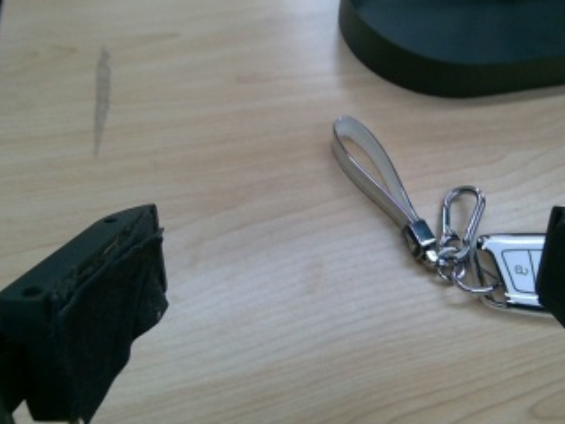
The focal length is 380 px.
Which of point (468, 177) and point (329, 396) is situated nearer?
point (329, 396)

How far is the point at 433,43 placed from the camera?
0.262 metres

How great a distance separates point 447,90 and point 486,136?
3.9cm

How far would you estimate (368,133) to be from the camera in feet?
0.730

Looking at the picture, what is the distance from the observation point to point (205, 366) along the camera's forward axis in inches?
7.10

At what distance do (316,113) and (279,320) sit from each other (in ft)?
0.425

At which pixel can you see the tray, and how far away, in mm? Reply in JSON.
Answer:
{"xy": [502, 76], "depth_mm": 227}

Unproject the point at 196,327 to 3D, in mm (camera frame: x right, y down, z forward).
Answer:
(-41, 56, 188)

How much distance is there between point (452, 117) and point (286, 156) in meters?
0.109

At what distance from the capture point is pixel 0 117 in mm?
254

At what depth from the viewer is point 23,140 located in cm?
24.5

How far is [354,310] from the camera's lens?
0.615 ft

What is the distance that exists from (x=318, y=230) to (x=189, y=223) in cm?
7.0

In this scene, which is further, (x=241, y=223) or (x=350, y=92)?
(x=350, y=92)

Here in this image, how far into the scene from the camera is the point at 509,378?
0.169 meters

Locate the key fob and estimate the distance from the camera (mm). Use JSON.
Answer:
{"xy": [509, 265], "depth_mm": 182}

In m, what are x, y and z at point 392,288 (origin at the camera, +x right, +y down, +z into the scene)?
(0.056, 0.039, 0.191)

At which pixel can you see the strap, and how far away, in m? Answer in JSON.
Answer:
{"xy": [373, 177], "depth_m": 0.213}

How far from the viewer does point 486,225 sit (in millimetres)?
203

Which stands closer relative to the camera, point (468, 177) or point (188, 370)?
point (188, 370)
